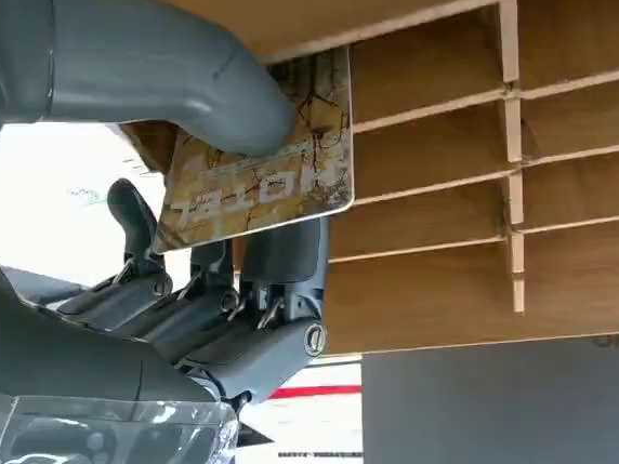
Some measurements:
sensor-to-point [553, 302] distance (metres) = 0.209
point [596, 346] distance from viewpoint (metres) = 0.287
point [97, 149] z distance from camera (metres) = 0.244
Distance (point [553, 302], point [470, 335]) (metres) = 0.038
